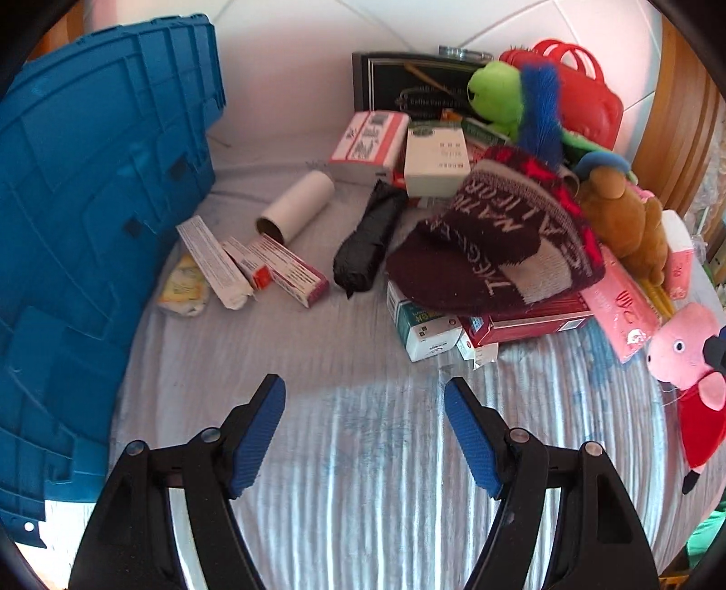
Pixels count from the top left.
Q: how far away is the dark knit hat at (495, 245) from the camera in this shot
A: 16.1 centimetres
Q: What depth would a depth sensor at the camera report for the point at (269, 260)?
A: 26.5 centimetres
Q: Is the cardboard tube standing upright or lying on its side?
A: lying on its side
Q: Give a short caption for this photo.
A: Gripper facing a cluttered table of boxes and toys
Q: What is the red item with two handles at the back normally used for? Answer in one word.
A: carrying
